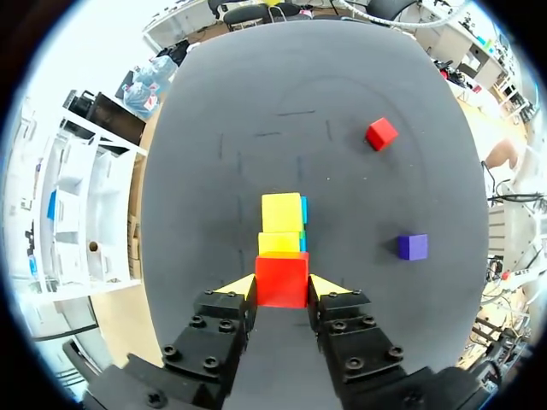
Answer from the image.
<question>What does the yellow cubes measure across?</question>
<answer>3.2 centimetres.</answer>
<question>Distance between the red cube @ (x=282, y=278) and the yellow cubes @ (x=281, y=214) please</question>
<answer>5.4 centimetres.</answer>
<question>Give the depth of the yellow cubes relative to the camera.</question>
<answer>13.9 centimetres.</answer>
